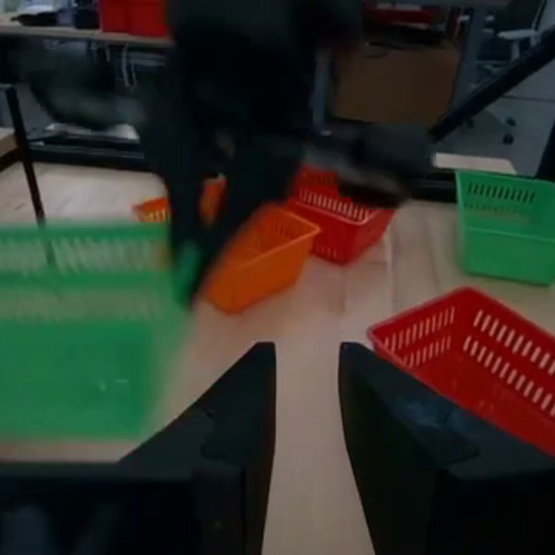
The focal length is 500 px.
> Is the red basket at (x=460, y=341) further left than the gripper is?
no
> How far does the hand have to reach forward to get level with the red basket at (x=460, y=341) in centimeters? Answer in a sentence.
That'd be 27.9 cm.
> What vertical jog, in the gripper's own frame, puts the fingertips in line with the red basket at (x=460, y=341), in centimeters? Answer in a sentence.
The gripper should go 13.3 cm down.
